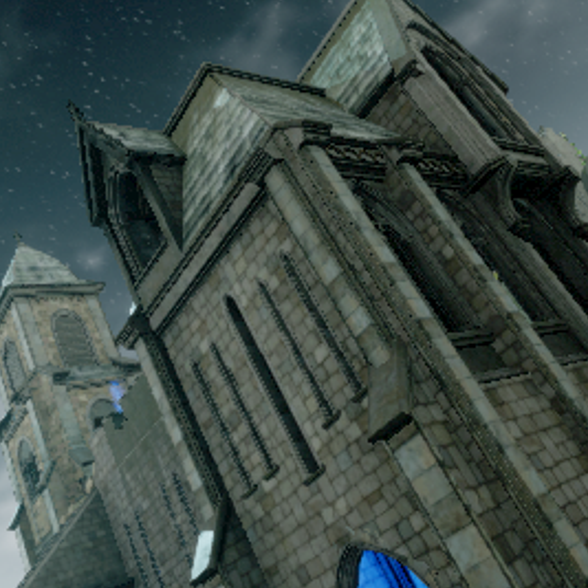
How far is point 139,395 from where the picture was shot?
26115 mm

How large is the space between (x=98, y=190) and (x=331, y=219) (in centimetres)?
932

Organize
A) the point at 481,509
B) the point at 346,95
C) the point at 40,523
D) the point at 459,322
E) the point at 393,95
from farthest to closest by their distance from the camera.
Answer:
the point at 40,523 > the point at 346,95 > the point at 393,95 > the point at 459,322 > the point at 481,509

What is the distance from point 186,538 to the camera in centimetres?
2427

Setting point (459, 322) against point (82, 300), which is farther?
point (82, 300)

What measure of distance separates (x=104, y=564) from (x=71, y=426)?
8651 millimetres

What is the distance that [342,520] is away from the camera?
47.3ft

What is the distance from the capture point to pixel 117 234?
66.2 ft

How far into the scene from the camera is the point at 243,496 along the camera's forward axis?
16.5 meters

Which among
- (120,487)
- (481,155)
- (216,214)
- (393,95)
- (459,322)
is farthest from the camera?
(120,487)

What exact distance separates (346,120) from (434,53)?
16.5 feet

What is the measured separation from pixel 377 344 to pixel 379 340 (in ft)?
0.31

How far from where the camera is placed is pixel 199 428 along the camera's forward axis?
1771 centimetres

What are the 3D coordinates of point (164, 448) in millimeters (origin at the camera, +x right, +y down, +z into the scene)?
(-4662, 5374, 25080)

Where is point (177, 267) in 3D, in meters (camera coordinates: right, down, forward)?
(-2.99, -0.72, 17.69)

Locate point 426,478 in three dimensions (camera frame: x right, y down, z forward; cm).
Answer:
(210, 294, 1164)

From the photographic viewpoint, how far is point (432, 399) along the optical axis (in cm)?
1234

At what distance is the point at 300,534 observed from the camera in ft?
50.2

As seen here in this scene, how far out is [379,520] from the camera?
13.7 metres

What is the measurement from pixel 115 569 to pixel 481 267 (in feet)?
62.7

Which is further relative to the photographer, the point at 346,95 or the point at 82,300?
the point at 82,300

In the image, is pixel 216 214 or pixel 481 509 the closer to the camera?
pixel 481 509

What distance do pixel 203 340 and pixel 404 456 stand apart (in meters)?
7.09
